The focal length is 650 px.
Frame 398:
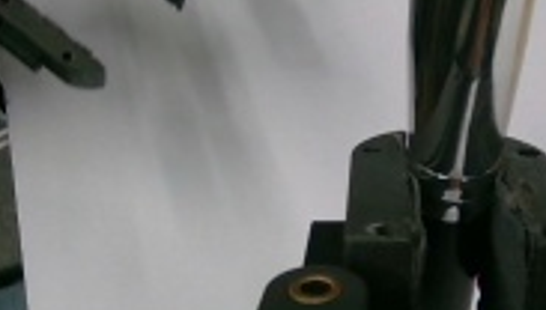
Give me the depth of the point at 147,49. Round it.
Measured from the camera, the point at 147,49 is 35 cm away.
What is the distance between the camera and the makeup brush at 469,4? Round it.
The makeup brush at 469,4 lies at roughly 7 cm from the camera.
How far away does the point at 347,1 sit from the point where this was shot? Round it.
The range from the camera to the point at 347,1 is 32 cm.
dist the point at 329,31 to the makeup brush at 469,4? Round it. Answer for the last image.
The makeup brush at 469,4 lies at a distance from the point at 329,31 of about 25 cm.
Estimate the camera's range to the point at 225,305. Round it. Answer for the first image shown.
The camera is separated from the point at 225,305 by 26 cm.
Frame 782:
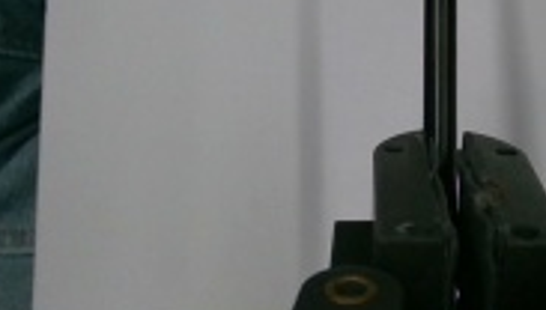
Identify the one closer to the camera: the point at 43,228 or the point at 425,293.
In the depth comparison of the point at 43,228 and the point at 425,293, the closer one is the point at 425,293.
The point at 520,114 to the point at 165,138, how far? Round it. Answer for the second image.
As the crow flies, the point at 520,114 to the point at 165,138 is 10 cm.
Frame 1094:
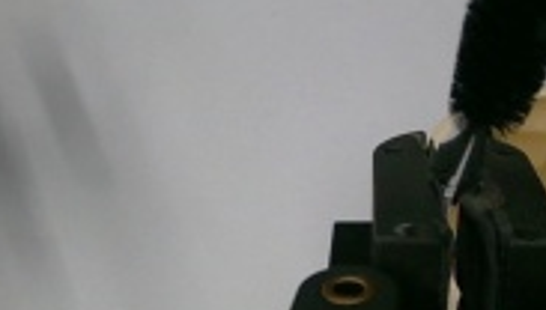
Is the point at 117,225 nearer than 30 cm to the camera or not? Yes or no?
No
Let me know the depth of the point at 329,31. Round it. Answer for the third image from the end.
The distance between the lens and the point at 329,31 is 31 cm.
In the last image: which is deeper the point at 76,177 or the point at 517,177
Depth comparison of the point at 76,177 and the point at 517,177: the farther is the point at 76,177.
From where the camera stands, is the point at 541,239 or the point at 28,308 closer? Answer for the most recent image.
Looking at the point at 541,239 and the point at 28,308, what sits nearer the lens is the point at 541,239.
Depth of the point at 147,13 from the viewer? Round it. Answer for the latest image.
The point at 147,13 lies at roughly 45 cm from the camera.
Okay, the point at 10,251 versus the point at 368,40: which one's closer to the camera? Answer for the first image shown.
Measured from the camera, the closer of the point at 10,251 and the point at 368,40 is the point at 368,40.
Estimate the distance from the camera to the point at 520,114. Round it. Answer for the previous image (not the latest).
The estimated depth of the point at 520,114 from the camera is 18 cm.
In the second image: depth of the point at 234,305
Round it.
The point at 234,305 sits 18 cm from the camera.
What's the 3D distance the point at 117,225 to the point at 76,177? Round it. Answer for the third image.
The distance of the point at 117,225 from the point at 76,177 is about 5 cm.
